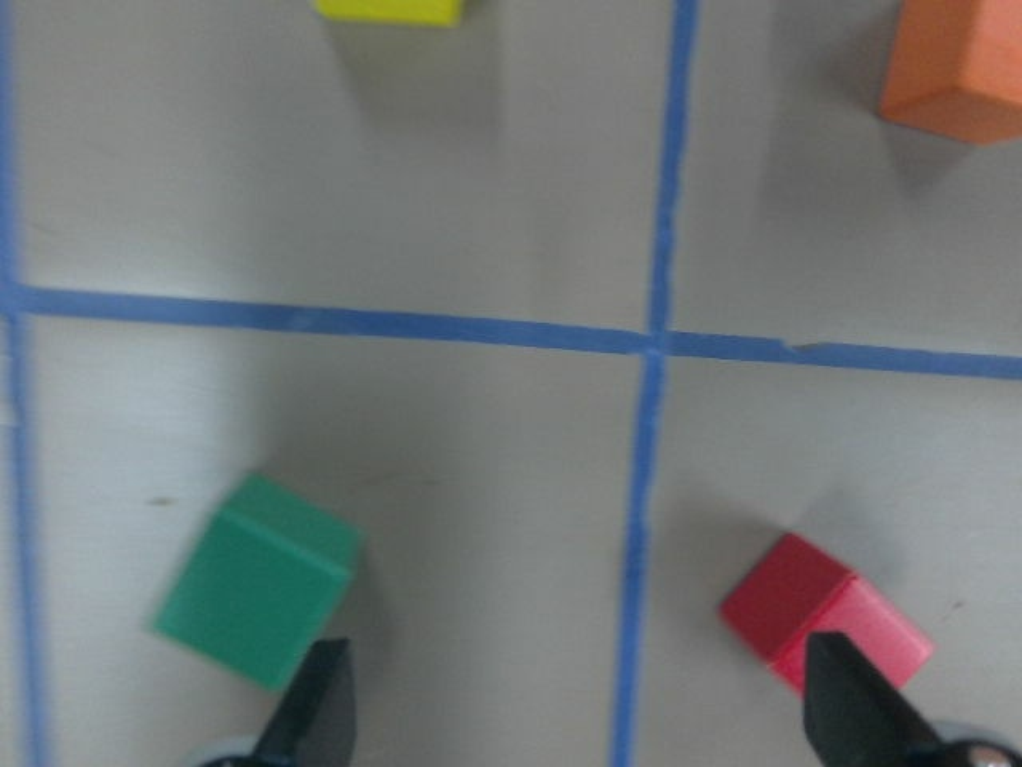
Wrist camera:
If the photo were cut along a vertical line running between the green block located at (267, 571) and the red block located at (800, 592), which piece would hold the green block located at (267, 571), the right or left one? Left.
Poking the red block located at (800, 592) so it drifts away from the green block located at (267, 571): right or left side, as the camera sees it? Left.
